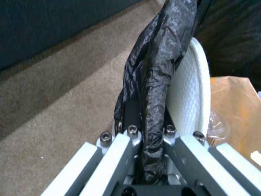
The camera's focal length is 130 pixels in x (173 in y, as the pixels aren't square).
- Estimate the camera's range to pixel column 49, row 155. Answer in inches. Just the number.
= 14.1
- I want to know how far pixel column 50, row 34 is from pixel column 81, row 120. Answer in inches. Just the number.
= 8.7
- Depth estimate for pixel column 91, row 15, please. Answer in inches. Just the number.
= 11.4
